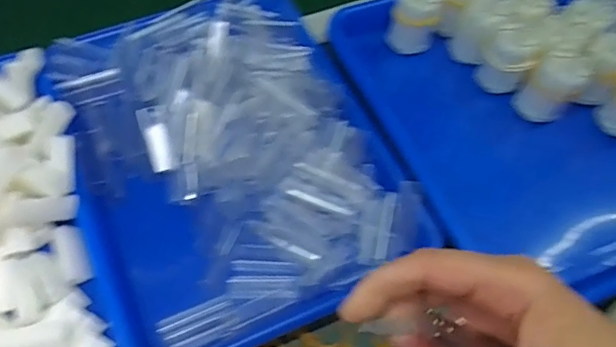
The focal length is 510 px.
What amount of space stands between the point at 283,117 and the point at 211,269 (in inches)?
5.40

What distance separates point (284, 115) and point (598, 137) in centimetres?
29.1

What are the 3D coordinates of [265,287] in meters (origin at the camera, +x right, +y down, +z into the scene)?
(-0.032, 0.084, 0.367)

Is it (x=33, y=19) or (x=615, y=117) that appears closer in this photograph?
(x=615, y=117)

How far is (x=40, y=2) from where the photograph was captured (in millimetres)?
858

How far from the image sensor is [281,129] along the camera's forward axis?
1.354ft

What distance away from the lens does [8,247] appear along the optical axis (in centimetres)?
34.1

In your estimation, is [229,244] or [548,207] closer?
[229,244]

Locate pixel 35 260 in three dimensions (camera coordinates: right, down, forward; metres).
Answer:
(-0.201, 0.064, 0.356)

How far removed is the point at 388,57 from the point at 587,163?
207mm

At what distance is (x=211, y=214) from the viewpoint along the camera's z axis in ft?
1.279

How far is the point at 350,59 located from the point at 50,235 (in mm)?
322

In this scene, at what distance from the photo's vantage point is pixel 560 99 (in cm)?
45.3

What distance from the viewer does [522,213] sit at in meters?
0.505

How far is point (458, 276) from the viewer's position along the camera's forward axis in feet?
0.712

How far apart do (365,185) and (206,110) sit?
141 mm

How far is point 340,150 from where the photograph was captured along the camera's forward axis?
40.9cm

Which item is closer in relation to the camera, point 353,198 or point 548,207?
point 353,198

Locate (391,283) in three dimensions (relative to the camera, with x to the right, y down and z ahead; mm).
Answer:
(35, 47, 218)

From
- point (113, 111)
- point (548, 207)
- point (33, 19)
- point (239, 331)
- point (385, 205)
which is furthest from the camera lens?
point (33, 19)

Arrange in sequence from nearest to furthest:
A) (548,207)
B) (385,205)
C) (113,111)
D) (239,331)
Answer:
(239,331) → (385,205) → (113,111) → (548,207)

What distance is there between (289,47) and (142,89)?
0.138 metres

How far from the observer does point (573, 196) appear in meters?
0.490
